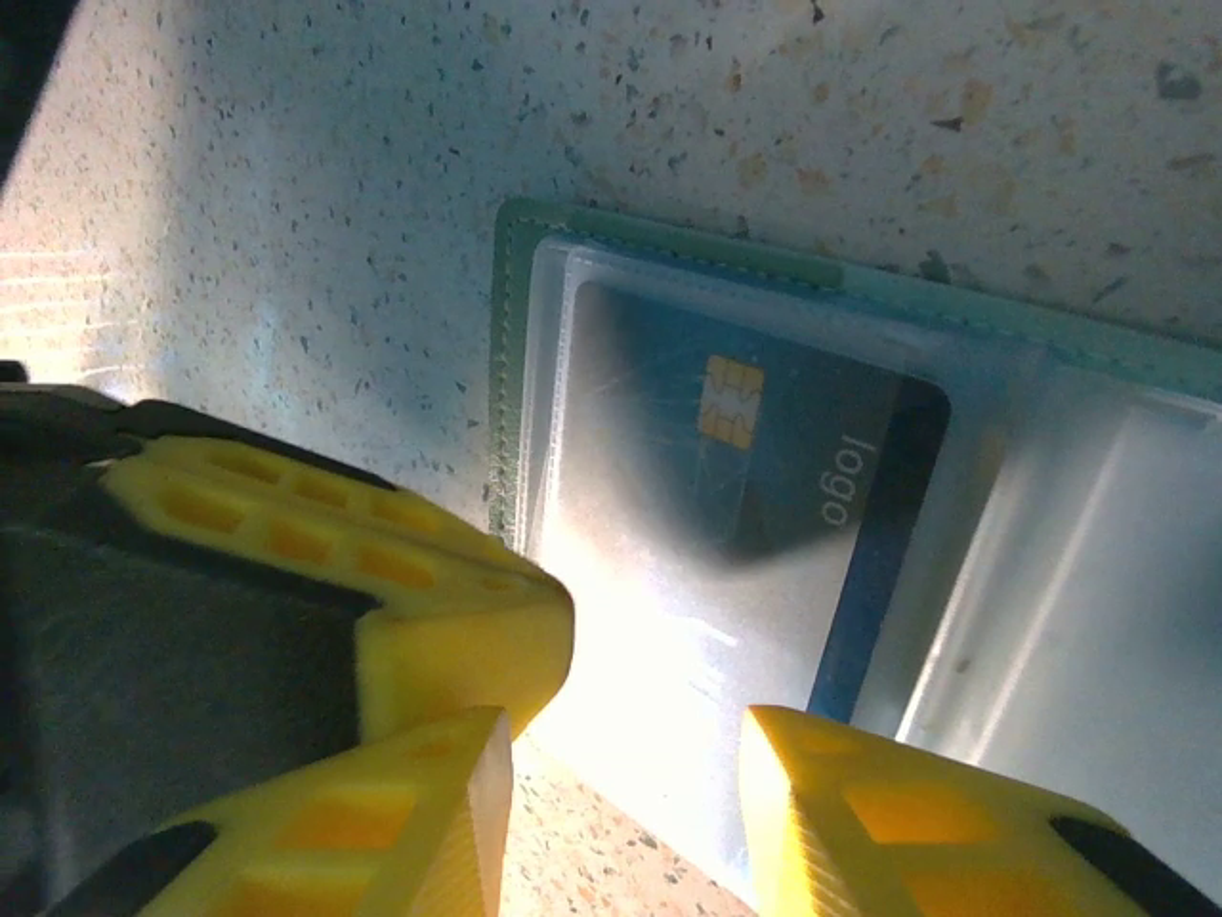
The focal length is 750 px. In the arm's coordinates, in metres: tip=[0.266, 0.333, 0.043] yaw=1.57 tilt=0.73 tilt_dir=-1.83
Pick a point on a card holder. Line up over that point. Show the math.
Card holder: pixel (913, 511)
Where the gripper would land: (723, 669)
Offset right in the image ≈ 0.024 m
Offset up in the image ≈ 0.030 m
Image right, in the arm's axes = (cos(yaw), sin(yaw)) = (cos(1.57), sin(1.57)) = (0.001, 1.000)
Image up, in the arm's axes = (-sin(yaw), cos(yaw)) = (-1.000, 0.001)
Move = offset right × image right + offset up × image up = 0.024 × (0.001, 1.000) + 0.030 × (-1.000, 0.001) = (-0.030, 0.024) m
New position = tip + move = (0.266, 0.333) + (-0.030, 0.024) = (0.236, 0.357) m
Distance to move = √((-0.030)² + 0.024²) = 0.038 m
Lined up already (within 0.02 m)? 0.038 ≥ 0.02, so no
